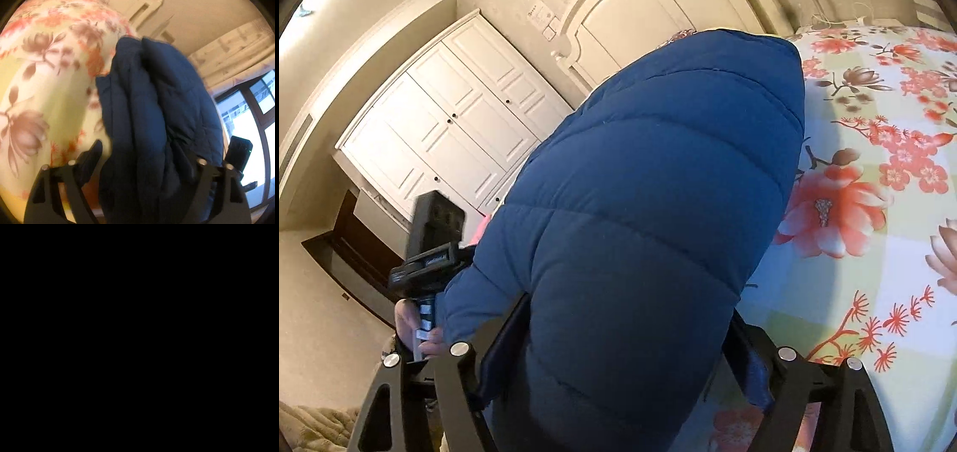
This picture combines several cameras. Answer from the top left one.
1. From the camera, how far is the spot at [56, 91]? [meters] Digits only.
0.070
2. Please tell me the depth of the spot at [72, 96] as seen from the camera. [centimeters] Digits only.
8.5
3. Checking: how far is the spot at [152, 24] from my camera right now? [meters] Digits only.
0.853
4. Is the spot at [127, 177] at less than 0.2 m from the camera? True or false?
True.
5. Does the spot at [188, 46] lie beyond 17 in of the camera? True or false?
True.
